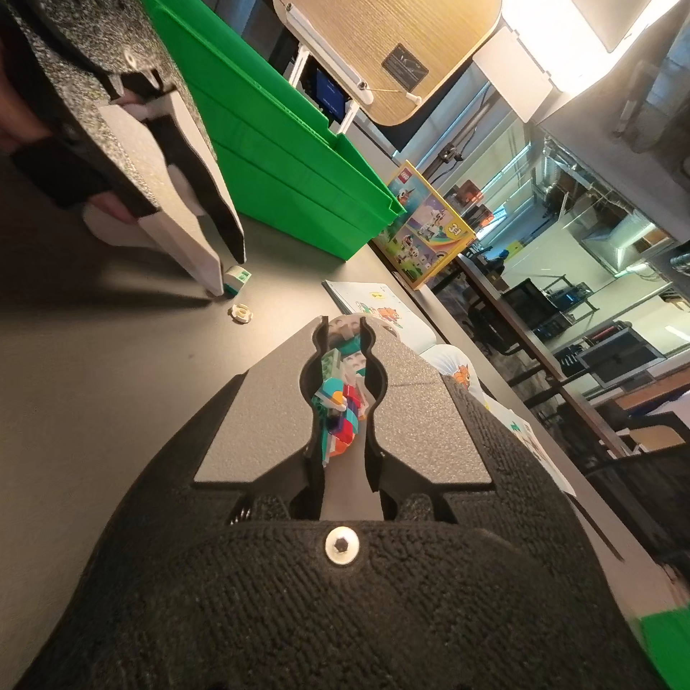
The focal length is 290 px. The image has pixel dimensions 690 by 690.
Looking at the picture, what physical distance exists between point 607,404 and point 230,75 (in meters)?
5.313

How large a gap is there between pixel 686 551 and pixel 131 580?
7.862ft

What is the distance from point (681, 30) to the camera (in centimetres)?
214.0

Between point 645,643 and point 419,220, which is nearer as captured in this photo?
point 645,643

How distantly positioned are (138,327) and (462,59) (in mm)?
584

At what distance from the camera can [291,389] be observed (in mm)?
90

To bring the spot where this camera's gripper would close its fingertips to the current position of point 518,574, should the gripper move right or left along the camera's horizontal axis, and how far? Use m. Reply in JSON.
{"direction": "right", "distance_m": 0.028}

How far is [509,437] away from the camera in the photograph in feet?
0.243

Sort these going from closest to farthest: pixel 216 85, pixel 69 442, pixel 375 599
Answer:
pixel 375 599 → pixel 69 442 → pixel 216 85

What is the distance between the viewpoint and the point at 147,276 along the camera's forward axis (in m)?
0.175

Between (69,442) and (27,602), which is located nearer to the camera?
(27,602)

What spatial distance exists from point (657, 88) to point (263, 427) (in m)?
4.611

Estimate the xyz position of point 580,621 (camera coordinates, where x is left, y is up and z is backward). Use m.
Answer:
(-0.035, -0.041, -0.043)

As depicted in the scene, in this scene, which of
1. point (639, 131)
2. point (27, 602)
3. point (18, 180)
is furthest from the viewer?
point (639, 131)

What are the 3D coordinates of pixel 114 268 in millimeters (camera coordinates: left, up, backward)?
(130, 43, -163)

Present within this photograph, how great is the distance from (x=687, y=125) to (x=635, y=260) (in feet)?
7.538

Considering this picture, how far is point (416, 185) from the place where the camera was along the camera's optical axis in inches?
21.02

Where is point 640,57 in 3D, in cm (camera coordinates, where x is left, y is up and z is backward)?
(-287.2, 279.2, -281.3)

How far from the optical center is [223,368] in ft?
0.559

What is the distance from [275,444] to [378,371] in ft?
0.140

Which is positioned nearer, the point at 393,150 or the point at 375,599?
the point at 375,599

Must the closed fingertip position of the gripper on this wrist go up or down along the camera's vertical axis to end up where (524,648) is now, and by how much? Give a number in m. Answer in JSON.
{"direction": "down", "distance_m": 0.055}

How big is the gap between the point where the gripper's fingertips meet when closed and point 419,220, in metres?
0.465

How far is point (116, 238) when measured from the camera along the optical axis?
164mm

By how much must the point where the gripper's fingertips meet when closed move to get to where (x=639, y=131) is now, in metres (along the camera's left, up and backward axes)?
(-3.334, 2.405, -3.123)

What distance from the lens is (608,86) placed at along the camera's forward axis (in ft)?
11.047

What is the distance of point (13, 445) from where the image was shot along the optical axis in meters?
0.097
